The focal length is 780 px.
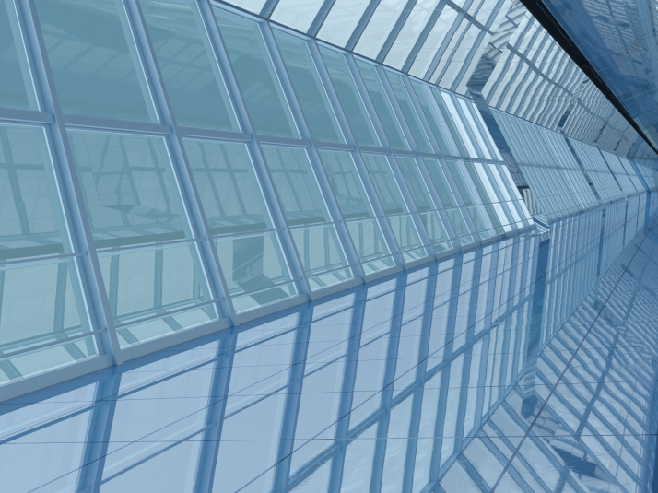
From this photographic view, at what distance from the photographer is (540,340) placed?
19.9 ft

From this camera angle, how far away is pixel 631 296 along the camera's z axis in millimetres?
7766

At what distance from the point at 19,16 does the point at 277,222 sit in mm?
4707

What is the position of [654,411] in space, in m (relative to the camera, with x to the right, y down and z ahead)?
(1.45, 0.68, 3.93)

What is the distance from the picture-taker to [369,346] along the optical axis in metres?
6.79

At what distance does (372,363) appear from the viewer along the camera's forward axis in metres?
6.01

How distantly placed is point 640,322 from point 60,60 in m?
45.8

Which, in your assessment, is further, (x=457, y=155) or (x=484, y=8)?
(x=457, y=155)

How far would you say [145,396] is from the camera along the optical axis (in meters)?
5.85

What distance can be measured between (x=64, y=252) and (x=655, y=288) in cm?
4186

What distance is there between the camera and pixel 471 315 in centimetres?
781

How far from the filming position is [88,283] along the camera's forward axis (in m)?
7.61

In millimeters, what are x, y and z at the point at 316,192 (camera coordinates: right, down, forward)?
(-527, -2213, 34269)

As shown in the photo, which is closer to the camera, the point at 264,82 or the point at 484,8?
the point at 484,8

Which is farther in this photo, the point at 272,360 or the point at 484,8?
the point at 484,8

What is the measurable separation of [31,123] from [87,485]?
178 inches

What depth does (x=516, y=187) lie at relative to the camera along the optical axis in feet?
73.2

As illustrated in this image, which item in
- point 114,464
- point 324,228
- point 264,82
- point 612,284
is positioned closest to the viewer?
point 114,464

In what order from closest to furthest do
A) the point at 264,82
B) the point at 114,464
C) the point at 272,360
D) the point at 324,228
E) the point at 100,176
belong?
the point at 114,464 < the point at 272,360 < the point at 324,228 < the point at 264,82 < the point at 100,176

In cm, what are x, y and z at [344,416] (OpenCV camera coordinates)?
(8, 82, 458)

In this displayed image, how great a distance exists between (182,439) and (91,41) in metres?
45.0

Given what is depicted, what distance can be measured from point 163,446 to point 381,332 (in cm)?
328

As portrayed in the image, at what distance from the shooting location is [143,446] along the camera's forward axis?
4.51m
